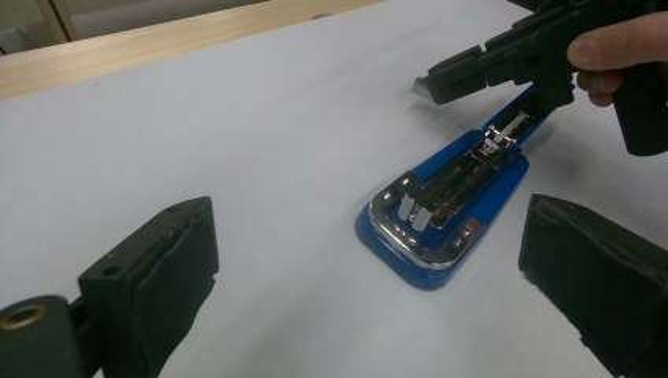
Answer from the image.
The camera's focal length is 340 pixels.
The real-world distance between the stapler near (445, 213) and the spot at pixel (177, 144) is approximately seventeen centimetres.
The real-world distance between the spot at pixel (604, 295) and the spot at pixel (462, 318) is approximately eleven centimetres.
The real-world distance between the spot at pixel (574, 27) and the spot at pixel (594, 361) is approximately seventeen centimetres.
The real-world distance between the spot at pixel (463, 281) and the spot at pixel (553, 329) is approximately five centimetres.
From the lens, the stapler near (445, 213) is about seventeen centimetres away.
